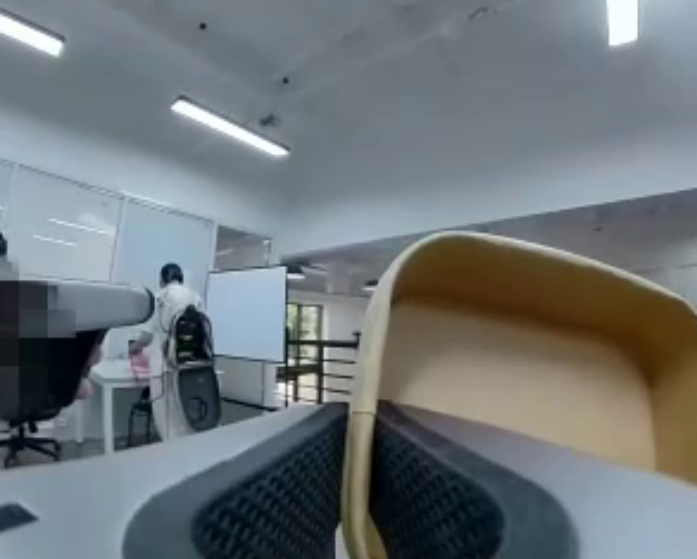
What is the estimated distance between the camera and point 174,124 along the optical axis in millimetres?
3991

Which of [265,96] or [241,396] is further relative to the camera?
[241,396]

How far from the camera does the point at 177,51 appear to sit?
2.995 metres

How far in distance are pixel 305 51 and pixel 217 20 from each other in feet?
3.015

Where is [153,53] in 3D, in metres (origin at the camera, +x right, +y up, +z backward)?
(-2.006, 2.220, -2.975)

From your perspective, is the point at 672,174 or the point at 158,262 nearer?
the point at 672,174

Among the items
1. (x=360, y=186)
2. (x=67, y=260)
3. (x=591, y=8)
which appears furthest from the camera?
(x=360, y=186)

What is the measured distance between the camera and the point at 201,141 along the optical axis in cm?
426.8

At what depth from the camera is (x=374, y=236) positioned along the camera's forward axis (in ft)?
13.797

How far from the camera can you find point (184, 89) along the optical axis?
352.6cm

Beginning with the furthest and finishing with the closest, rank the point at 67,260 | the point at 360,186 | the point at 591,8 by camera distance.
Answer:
the point at 360,186, the point at 67,260, the point at 591,8

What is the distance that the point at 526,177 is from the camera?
3.207m

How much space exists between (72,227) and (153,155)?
4.162 feet

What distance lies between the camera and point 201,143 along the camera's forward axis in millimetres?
4267

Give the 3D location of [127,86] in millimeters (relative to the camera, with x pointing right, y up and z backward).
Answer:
(-2552, 2118, -3398)

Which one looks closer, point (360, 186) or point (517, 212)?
point (517, 212)

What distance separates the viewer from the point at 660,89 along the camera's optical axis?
2.422 m

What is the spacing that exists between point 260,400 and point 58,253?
320.9cm

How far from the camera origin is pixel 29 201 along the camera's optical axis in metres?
2.833

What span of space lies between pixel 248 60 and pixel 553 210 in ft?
11.317

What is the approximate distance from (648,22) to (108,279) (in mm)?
5750

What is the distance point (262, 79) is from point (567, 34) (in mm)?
3182

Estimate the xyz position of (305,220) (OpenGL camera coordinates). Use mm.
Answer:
(-596, 815, -4910)
